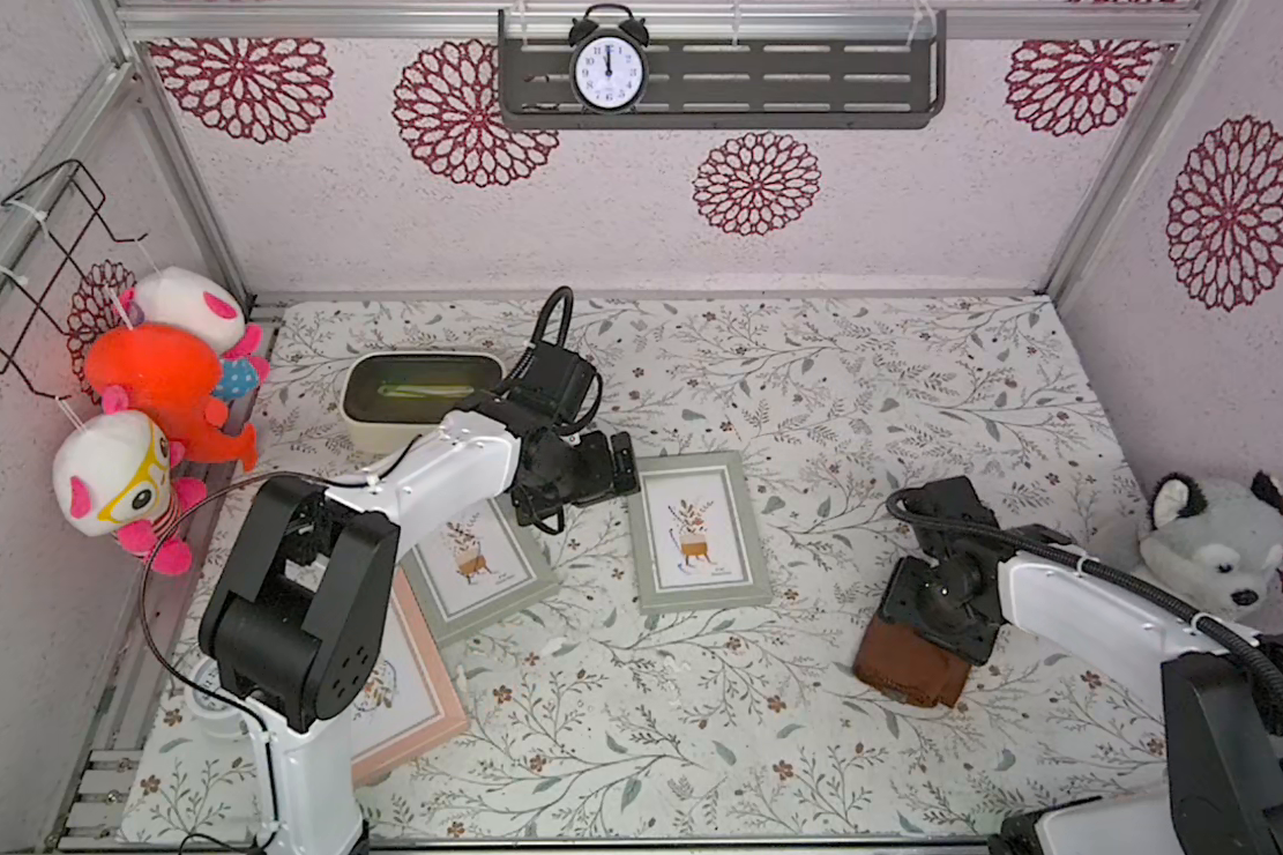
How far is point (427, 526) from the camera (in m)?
0.60
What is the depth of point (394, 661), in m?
0.89
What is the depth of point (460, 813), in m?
0.81
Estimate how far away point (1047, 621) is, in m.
0.61
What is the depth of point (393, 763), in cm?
82.3
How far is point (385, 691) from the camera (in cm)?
87.0
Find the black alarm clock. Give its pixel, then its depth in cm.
(608, 65), 91.2 cm
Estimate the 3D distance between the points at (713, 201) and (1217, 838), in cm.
88.0
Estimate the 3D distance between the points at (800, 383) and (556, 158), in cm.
43.6
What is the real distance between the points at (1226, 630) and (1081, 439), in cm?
62.9
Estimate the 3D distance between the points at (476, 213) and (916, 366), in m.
0.64
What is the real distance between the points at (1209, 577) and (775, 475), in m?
0.44
